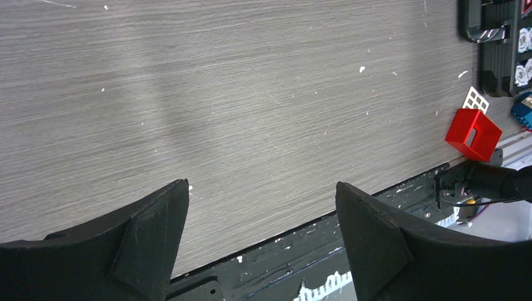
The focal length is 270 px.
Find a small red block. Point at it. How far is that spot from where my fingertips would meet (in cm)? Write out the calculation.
Where the fingertips would meet: pixel (261, 184), depth ≈ 14.9 cm
Small red block: pixel (472, 119), depth ≈ 45.4 cm
Forward = object depth − fingertip depth = 45.4 − 14.9 = 30.5 cm
Right of the fingertips ≈ 35.2 cm
Down from the fingertips ≈ -7.4 cm
Distance = √(forward² + right² + down²) = √(30.5² + 35.2² + (-7.4)²) = 47.2 cm
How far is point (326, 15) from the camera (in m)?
0.336
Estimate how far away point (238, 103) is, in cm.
30.8
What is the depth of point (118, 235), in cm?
7.8
